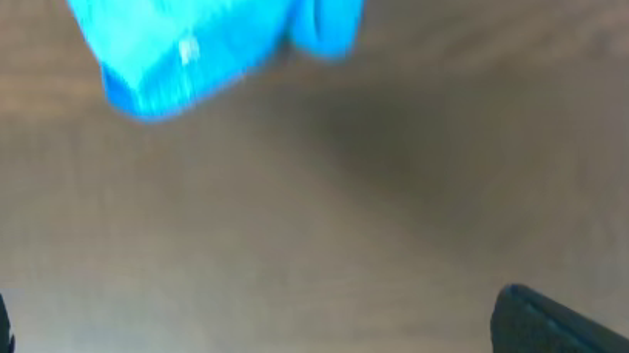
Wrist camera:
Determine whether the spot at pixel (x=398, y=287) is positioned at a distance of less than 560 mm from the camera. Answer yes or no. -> Yes
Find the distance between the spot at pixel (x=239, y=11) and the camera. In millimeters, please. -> 294
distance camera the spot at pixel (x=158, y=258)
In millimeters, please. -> 301
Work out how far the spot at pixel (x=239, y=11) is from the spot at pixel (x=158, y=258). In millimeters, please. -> 159
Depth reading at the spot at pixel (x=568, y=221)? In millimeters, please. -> 338
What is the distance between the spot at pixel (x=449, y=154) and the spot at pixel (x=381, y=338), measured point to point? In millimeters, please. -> 123
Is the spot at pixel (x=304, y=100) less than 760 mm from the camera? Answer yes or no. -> Yes
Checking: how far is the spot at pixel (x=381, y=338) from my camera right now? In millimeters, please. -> 307
